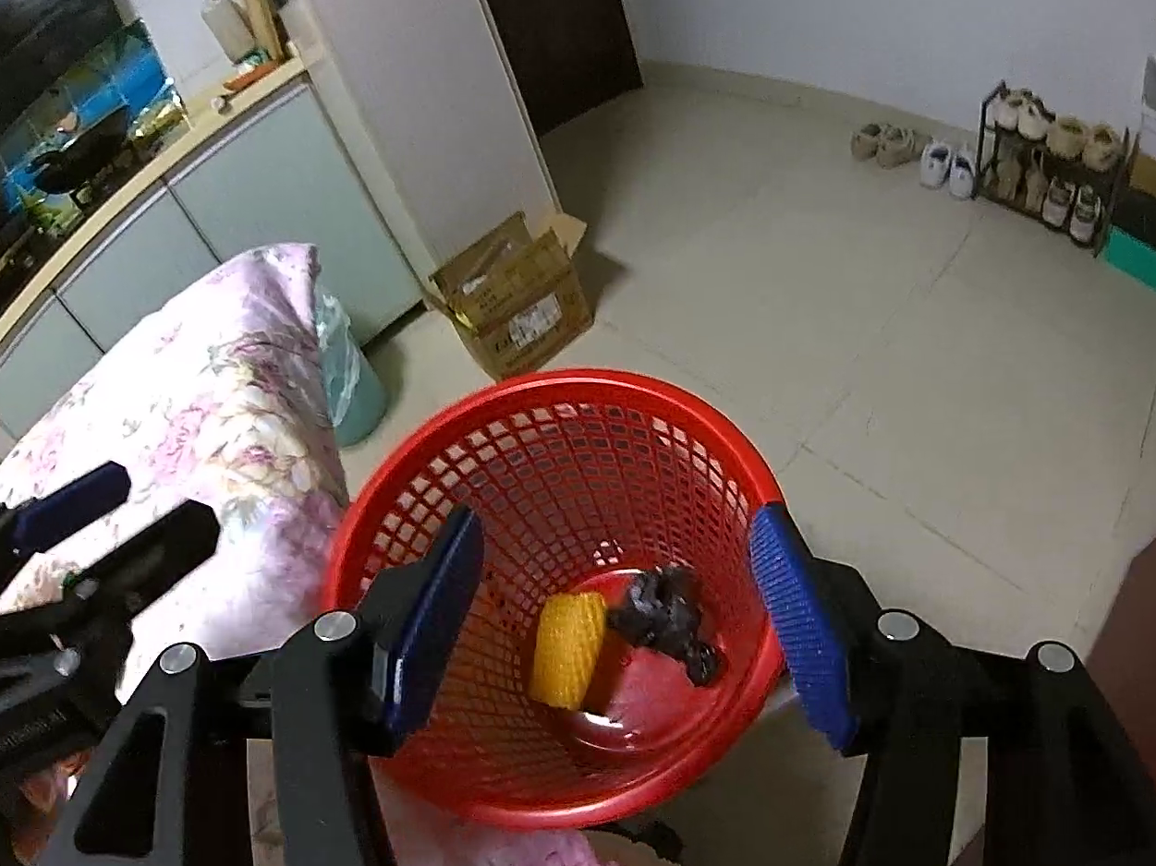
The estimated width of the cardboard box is 11.9 in.
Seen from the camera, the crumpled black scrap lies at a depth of 12.2 in.
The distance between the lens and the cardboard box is 45.1 in.
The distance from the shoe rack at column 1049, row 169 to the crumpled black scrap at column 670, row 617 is 57.7 in.
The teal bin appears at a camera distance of 45.7 in.
